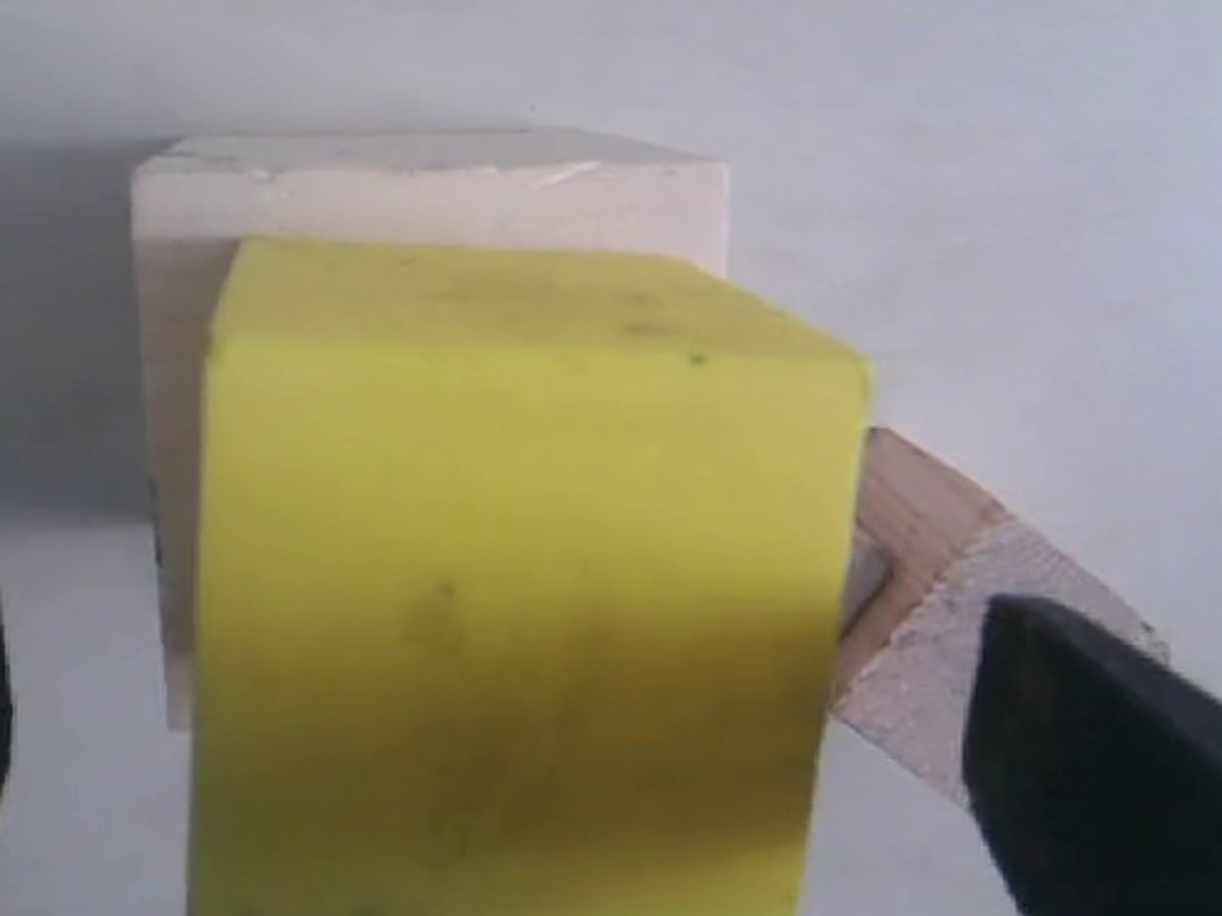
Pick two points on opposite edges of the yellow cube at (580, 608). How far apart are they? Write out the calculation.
Real size ≈ 5.5 cm
Edge pixels: (200, 595), (837, 617)
Apparent size = √((837 − 200)² + (617 − 595)²) = 637 px
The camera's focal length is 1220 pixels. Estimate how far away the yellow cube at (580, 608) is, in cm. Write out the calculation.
Distance from the camera = focal length × real size / apparent size = 1220 × 5.5 / 637 = 10.5 cm
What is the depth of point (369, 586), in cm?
10.3
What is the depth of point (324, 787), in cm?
10.6
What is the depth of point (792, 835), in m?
0.113
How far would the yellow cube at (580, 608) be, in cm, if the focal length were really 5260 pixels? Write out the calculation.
Distance from the camera = focal length × real size / apparent size = 5260 × 5.5 / 637 = 45.4 cm
